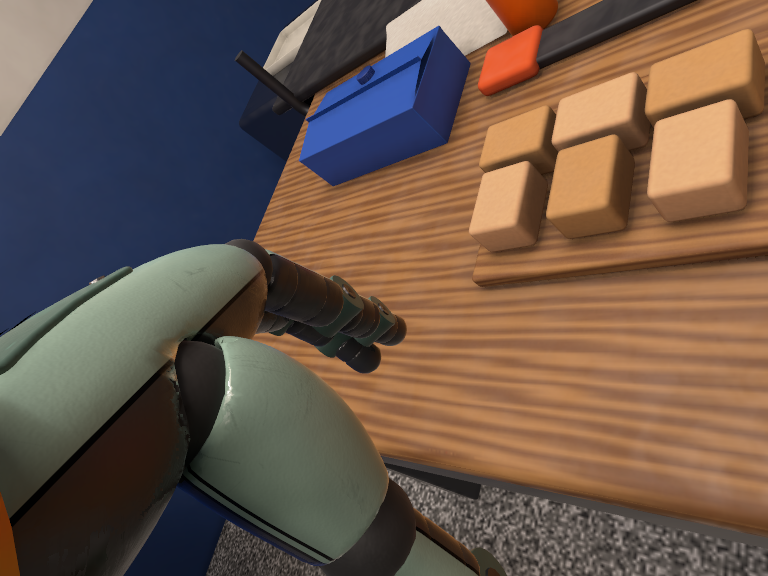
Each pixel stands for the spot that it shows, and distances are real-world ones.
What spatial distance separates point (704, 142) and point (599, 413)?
0.227 metres

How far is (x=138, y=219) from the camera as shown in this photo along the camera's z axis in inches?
82.45

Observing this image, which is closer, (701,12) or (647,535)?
(701,12)

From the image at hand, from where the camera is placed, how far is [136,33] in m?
2.154

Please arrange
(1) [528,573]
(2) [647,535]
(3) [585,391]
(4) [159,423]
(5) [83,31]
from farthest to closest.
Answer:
(5) [83,31]
(1) [528,573]
(2) [647,535]
(3) [585,391]
(4) [159,423]

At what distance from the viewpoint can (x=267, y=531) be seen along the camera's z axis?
79mm

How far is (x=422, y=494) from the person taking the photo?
5.180 ft

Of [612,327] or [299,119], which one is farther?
[299,119]

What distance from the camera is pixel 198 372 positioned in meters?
0.075

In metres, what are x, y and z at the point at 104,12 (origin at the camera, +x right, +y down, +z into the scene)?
(-1.100, -1.084, 2.077)

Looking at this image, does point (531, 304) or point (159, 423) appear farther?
point (531, 304)

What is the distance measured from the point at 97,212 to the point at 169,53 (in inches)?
30.36

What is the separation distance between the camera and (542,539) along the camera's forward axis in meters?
1.272

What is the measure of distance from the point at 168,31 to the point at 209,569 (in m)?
2.250

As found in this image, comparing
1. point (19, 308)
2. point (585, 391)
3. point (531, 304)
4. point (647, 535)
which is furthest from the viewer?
point (19, 308)

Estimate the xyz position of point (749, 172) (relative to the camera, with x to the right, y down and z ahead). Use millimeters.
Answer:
(288, -91, 416)

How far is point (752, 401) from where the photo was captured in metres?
0.362

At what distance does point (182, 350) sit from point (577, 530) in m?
1.362

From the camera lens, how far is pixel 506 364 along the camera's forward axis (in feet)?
1.706

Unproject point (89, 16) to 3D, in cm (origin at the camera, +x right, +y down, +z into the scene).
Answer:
(-113.7, -104.8, 203.8)

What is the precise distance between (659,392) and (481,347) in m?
0.183

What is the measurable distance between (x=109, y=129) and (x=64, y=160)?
0.706ft

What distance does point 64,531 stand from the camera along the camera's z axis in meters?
0.052
